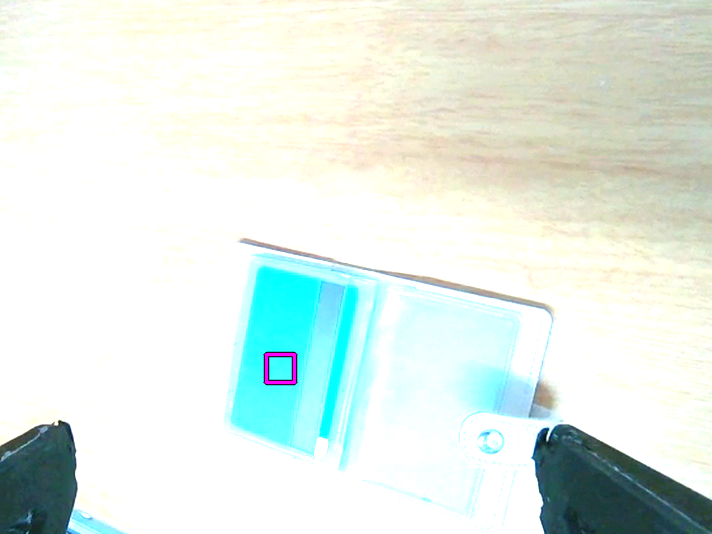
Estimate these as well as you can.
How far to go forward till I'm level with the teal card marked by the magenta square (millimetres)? 136
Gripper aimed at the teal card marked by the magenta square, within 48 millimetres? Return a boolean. false
